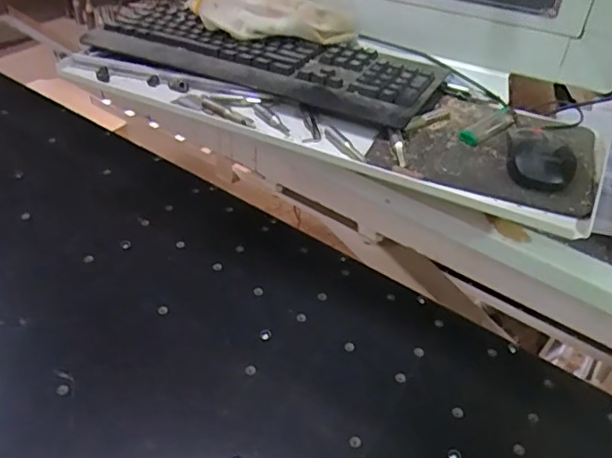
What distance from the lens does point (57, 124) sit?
43.63 inches

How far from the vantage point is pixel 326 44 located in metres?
0.677

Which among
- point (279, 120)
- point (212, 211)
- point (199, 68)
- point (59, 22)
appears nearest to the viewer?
point (279, 120)

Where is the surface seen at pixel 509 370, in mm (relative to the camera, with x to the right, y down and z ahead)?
(240, 168, 641)

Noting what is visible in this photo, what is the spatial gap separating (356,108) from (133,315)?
0.376m

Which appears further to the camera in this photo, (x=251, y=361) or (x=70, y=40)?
(x=70, y=40)

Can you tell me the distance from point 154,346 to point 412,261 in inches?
27.99

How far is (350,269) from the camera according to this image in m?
0.754

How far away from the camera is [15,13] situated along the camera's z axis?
107.6 centimetres

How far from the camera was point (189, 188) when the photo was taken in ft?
2.896

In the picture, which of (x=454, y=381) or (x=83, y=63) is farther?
(x=83, y=63)

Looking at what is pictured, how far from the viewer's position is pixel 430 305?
71.5cm

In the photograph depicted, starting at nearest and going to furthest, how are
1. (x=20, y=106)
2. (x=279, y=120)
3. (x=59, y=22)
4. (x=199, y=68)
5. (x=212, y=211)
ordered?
(x=279, y=120) < (x=199, y=68) < (x=212, y=211) < (x=59, y=22) < (x=20, y=106)

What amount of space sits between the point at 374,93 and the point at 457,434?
37.6 centimetres

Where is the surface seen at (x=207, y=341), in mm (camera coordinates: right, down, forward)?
(-119, 136, 666)

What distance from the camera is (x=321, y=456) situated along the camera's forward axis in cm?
55.3

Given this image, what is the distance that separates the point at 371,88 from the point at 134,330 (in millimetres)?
404

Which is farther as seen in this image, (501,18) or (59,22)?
(59,22)

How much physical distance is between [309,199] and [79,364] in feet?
2.198

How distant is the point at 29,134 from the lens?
42.97 inches

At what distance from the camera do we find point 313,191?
3.937 ft

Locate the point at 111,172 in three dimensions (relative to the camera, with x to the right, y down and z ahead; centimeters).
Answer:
(-33.0, -9.6, 94.3)

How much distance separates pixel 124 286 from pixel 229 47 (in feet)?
1.106
